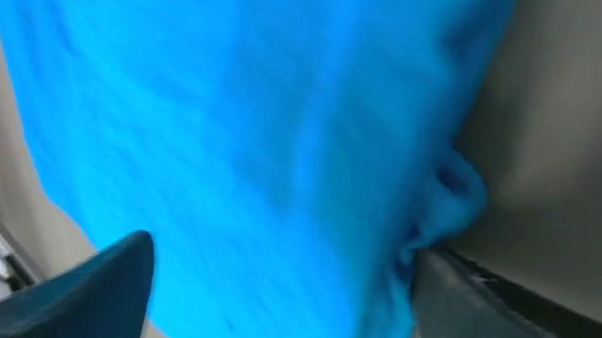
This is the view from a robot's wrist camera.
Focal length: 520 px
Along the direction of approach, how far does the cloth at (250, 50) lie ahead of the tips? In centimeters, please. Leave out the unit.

3.2

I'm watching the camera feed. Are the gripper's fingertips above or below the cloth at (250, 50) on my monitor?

below

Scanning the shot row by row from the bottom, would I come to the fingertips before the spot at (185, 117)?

yes

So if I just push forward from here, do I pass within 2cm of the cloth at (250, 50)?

no

